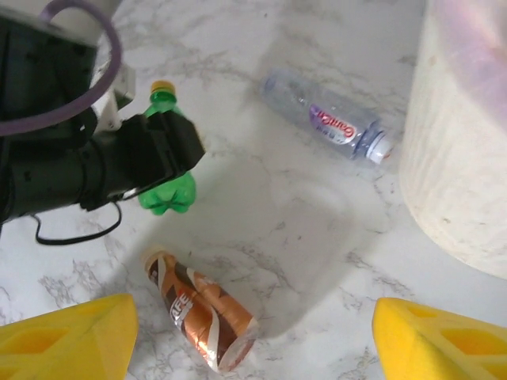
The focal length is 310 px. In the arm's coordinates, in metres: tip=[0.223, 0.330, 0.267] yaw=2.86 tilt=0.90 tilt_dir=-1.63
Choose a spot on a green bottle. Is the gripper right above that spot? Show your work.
Green bottle: pixel (175, 194)
Going straight down, the gripper lands at: (323, 330)
Error right in the picture ≈ -0.134 m
Error up in the picture ≈ 0.130 m
Picture right, in the arm's axes = (cos(yaw), sin(yaw)) = (cos(2.86), sin(2.86)) = (-0.961, 0.278)
Picture up, in the arm's axes = (-sin(yaw), cos(yaw)) = (-0.278, -0.961)
Move = error right × picture right + error up × picture up = -0.134 × (-0.961, 0.278) + 0.130 × (-0.278, -0.961) = (0.093, -0.162) m
Goal = tip + move = (0.223, 0.330) + (0.093, -0.162) = (0.316, 0.168) m
Length of the move = √(0.093² + (-0.162)²) = 0.187 m
Lined up (within 0.02 m)? 0.187 ≥ 0.02, so no
